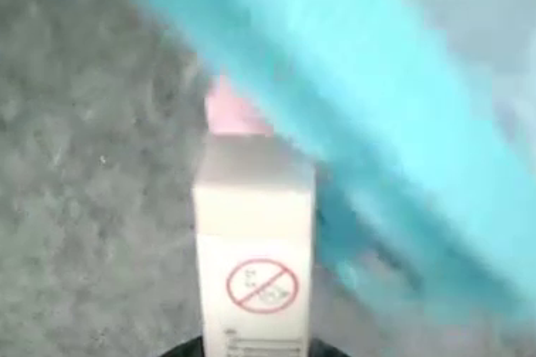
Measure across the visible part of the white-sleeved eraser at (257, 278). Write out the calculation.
Real size ≈ 1.8 cm
Edges: (199, 278), (311, 278)
Size in pixels = 311 - 199 = 112 px
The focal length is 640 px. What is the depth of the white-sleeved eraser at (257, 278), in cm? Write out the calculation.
Distance from the camera = focal length * real size / size in pixels = 640 * 1.8 / 112 = 10.3 cm
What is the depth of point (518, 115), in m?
0.18
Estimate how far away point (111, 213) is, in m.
0.20
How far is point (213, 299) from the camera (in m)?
0.10
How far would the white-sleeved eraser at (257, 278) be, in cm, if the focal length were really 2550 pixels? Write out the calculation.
Distance from the camera = focal length * real size / size in pixels = 2550 * 1.8 / 112 = 41.0 cm
